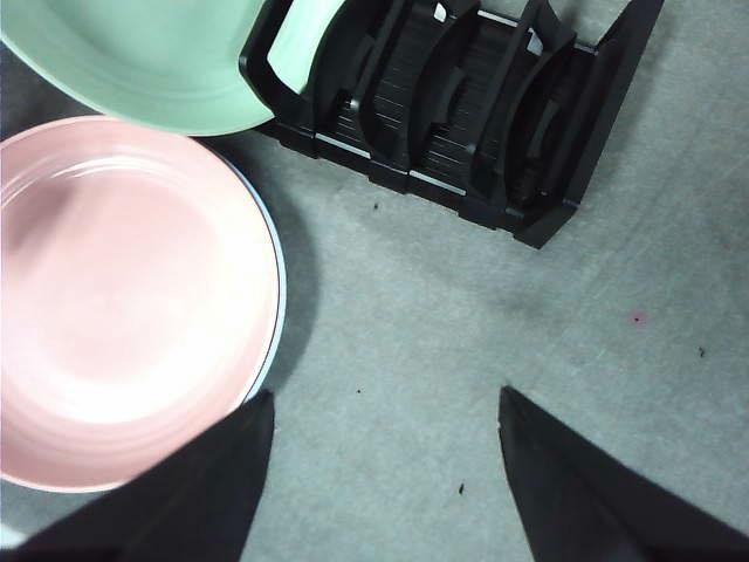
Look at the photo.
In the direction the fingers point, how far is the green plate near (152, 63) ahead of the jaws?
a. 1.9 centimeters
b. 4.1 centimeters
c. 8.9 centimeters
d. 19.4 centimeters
d

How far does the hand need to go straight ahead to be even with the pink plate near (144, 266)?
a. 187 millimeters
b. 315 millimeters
a

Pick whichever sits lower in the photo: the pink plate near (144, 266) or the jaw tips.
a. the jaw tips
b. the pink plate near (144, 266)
a

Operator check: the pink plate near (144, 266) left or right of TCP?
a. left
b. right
a

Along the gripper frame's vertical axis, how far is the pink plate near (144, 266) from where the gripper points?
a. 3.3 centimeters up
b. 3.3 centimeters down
b

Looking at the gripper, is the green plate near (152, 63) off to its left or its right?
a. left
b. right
a

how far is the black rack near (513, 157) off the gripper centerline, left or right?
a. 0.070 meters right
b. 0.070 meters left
a

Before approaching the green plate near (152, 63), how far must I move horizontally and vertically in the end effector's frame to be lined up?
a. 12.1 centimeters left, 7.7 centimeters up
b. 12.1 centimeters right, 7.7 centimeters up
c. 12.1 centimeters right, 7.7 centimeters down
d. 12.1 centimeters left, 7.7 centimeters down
a

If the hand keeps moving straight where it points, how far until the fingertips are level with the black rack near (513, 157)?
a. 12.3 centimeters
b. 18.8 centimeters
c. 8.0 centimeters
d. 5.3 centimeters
b

